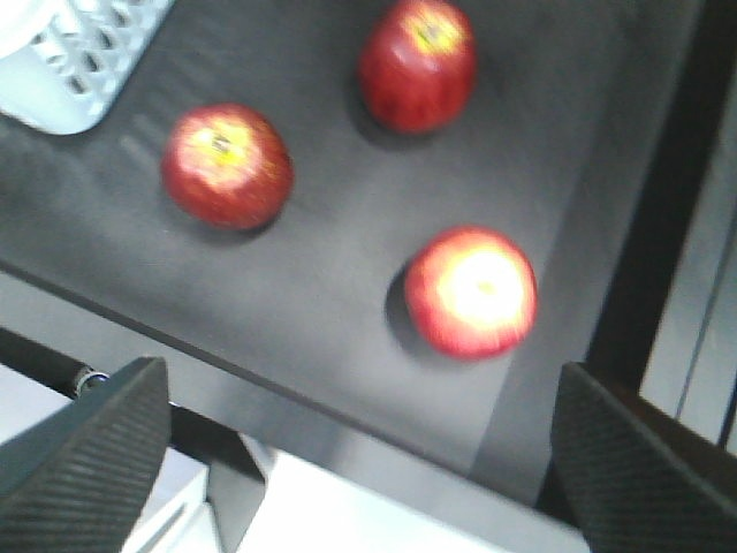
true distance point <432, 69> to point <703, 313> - 207 millimeters
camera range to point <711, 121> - 367 millimeters
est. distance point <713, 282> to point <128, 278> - 346 millimeters
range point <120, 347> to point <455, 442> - 208 millimeters
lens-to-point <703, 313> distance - 328 millimeters
